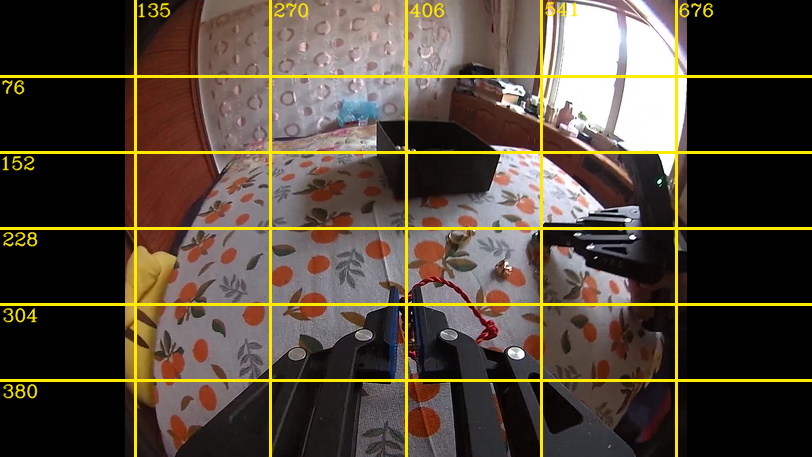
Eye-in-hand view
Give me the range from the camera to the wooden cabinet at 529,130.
121.8cm

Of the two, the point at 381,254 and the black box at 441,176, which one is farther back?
The black box at 441,176

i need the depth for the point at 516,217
23.6cm

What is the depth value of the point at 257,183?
25.7cm

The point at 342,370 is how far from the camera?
5.3cm

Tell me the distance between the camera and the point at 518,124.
129.0cm

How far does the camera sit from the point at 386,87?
166.9cm

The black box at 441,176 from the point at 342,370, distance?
21.4cm

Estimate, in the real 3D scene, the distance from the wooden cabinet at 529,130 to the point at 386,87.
133.0cm

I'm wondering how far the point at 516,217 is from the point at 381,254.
16.9cm

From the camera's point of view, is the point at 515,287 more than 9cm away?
Yes

